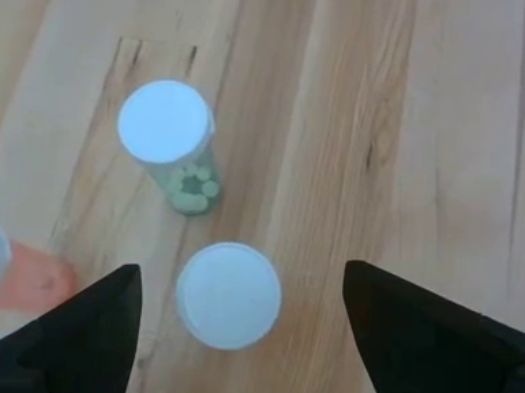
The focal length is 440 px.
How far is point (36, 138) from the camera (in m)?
0.202
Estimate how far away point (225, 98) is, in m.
0.195
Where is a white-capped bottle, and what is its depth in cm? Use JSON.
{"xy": [228, 295], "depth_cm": 10.9}
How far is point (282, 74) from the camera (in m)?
0.195
